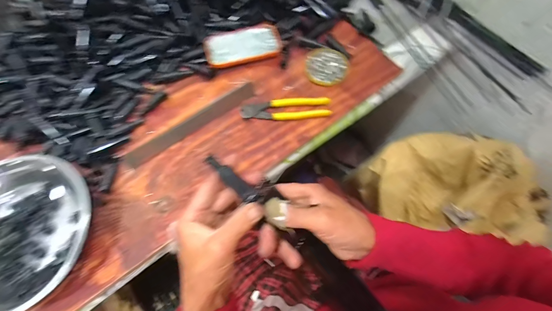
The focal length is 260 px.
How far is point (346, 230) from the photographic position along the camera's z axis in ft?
0.88

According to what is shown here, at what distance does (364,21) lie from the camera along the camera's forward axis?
1.901 ft

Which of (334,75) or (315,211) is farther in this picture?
(334,75)

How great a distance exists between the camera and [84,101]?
1.592 ft

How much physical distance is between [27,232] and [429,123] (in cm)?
107.7

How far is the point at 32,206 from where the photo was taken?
1.413ft

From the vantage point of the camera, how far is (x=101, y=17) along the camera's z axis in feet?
1.72

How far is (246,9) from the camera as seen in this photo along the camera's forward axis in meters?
0.57

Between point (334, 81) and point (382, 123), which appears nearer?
point (334, 81)

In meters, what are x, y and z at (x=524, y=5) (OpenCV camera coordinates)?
(0.463, -0.279, 0.489)

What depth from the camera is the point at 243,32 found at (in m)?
0.57

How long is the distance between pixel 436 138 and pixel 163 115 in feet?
2.09

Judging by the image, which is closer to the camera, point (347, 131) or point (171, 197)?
point (171, 197)

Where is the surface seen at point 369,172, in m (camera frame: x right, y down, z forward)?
(0.259, 0.046, 0.728)

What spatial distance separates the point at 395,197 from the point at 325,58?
1.487ft

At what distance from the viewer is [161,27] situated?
1.805 feet

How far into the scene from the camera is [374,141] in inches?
44.36

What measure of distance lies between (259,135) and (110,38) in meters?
0.36

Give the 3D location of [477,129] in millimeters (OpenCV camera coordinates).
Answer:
(576, -75, 750)

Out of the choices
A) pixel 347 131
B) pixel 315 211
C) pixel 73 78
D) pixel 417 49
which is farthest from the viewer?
pixel 347 131

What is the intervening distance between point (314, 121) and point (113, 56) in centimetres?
41.3

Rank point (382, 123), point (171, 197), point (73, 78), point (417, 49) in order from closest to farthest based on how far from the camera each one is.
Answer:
point (171, 197) < point (73, 78) < point (417, 49) < point (382, 123)

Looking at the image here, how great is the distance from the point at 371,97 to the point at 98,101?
1.734 ft
